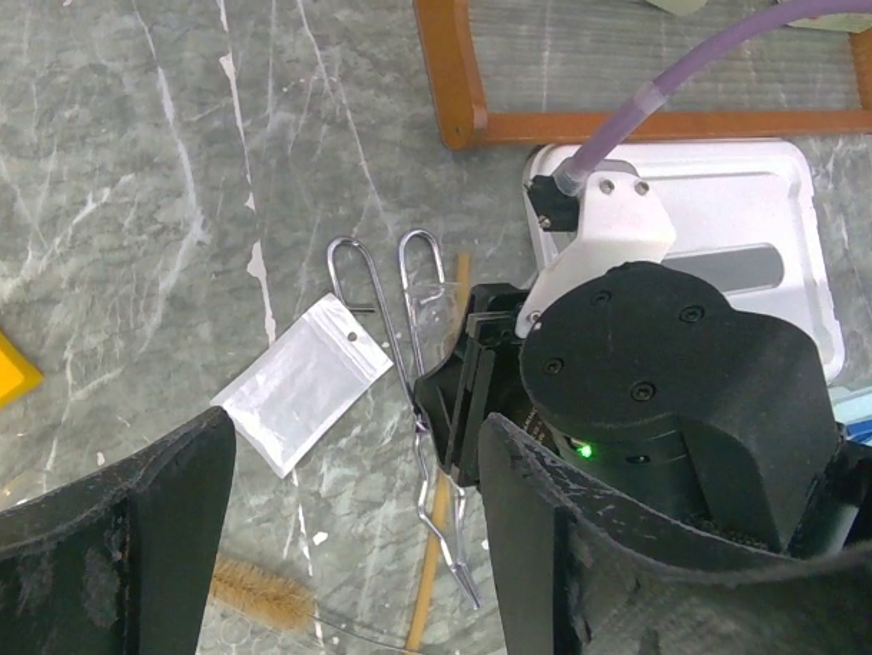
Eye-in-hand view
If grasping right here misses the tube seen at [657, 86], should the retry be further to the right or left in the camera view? right
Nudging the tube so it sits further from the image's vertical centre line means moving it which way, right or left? right
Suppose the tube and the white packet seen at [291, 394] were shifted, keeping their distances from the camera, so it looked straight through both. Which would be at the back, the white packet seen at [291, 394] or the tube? the white packet
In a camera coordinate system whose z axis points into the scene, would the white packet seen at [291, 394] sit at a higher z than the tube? yes
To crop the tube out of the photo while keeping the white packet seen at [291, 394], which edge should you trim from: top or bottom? top
